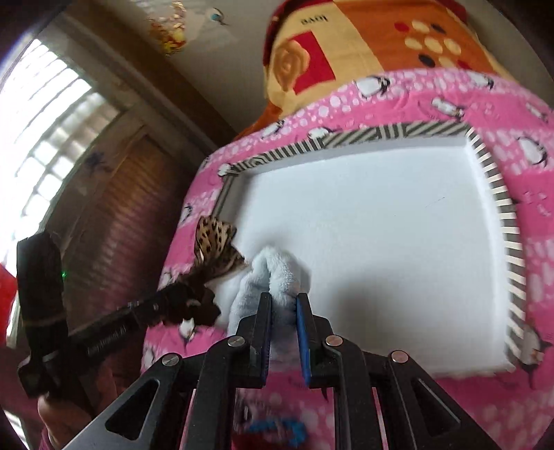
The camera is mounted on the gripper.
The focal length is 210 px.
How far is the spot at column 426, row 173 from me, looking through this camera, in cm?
17.4 centimeters
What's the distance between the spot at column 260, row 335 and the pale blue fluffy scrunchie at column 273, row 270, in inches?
2.0 inches
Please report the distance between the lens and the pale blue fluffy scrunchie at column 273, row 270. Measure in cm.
12.9 centimeters
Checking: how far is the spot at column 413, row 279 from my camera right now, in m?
0.148 meters
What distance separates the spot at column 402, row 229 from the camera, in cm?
17.1 centimeters
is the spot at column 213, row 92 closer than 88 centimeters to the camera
Yes
